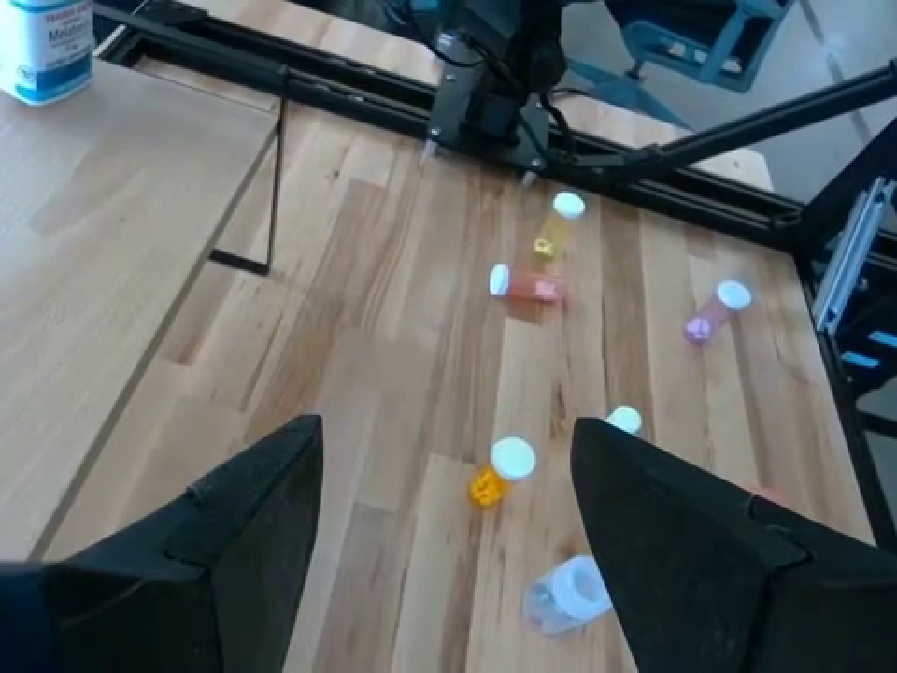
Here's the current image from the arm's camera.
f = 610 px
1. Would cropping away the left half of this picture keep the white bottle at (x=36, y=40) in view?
No
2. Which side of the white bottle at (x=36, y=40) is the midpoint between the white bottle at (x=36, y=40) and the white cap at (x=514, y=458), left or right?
Right
